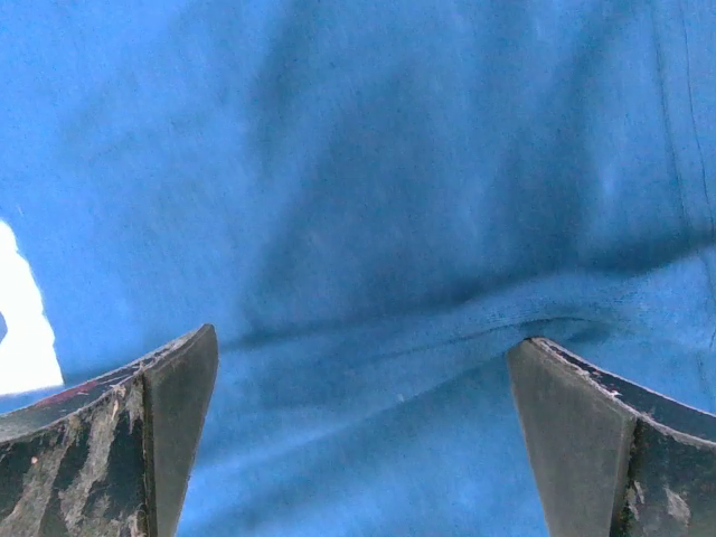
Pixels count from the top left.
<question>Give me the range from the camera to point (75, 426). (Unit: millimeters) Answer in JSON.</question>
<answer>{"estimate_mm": 78}</answer>
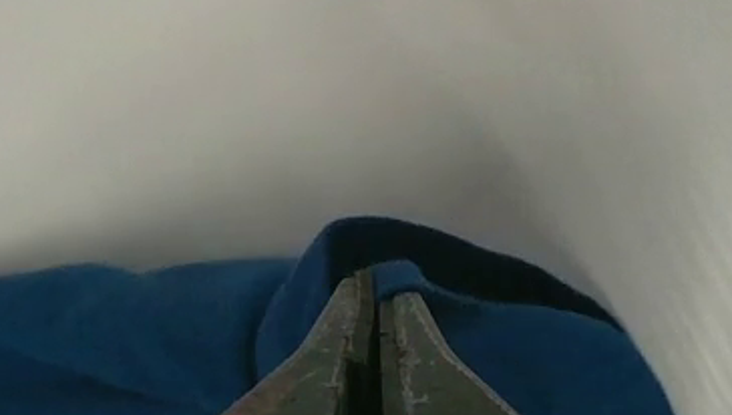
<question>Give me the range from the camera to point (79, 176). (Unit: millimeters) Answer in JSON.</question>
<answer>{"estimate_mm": 285}</answer>
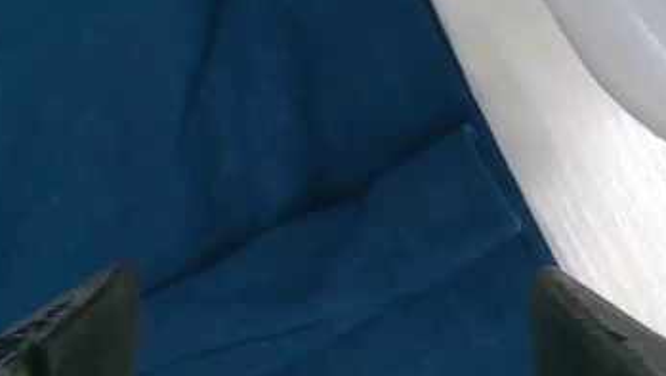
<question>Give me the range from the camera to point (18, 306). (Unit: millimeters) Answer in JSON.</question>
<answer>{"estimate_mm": 256}</answer>
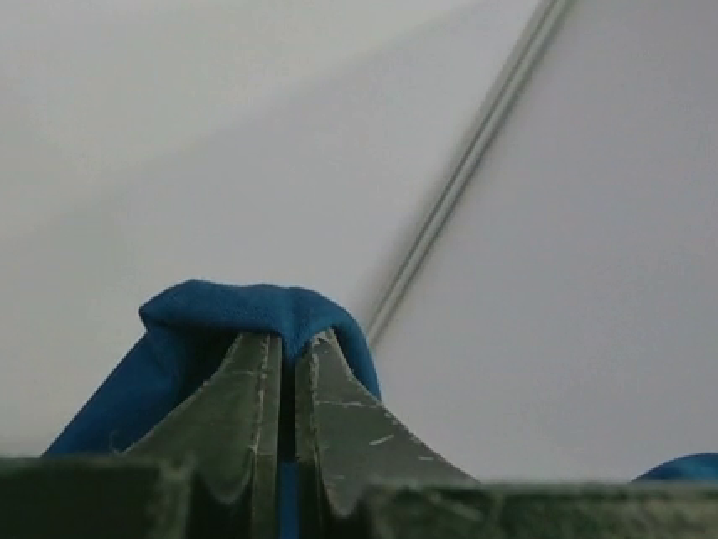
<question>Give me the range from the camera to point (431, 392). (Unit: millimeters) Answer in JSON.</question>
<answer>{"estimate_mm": 1192}</answer>
